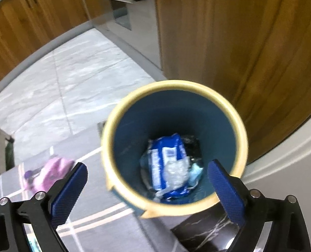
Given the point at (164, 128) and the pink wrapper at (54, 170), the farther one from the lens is the point at (164, 128).
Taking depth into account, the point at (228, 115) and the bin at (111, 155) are 23 centimetres apart.
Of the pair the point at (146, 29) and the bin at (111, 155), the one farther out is the point at (146, 29).
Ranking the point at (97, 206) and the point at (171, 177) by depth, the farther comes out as the point at (171, 177).
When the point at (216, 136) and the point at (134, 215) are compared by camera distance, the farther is the point at (216, 136).
